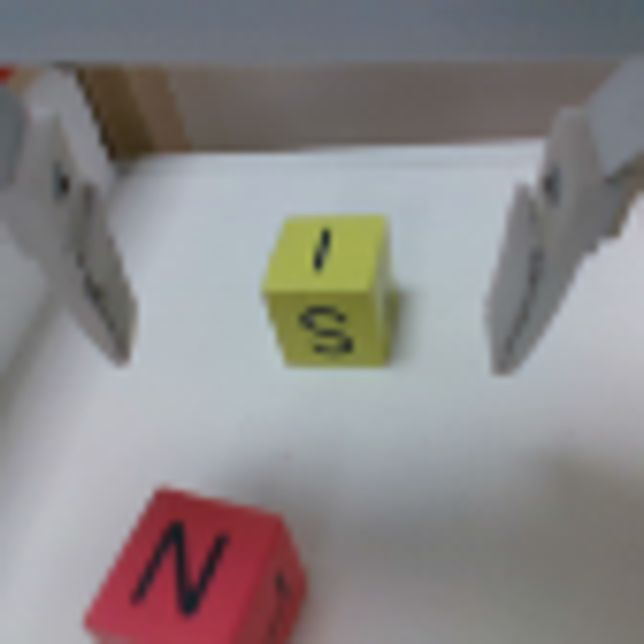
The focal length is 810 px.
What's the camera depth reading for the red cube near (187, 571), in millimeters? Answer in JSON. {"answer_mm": 181}
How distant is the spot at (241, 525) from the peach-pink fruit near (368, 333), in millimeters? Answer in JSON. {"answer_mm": null}
